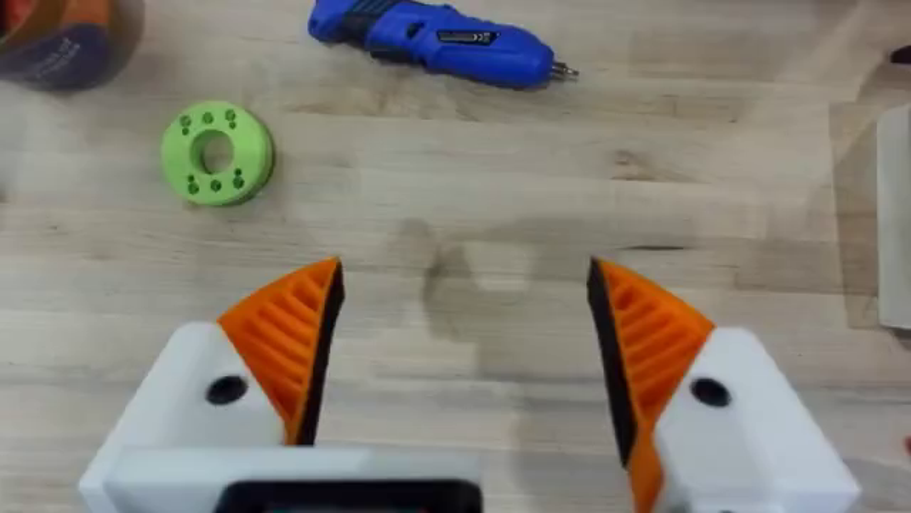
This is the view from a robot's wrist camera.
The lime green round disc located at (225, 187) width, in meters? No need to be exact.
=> Somewhere near 0.09 meters.
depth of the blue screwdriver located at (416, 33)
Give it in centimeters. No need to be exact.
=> Depth: 42 centimeters.
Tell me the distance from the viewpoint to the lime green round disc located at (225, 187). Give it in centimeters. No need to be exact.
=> Maybe 44 centimeters.
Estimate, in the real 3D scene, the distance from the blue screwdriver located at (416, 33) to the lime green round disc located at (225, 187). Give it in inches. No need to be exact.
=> I get 8 inches.
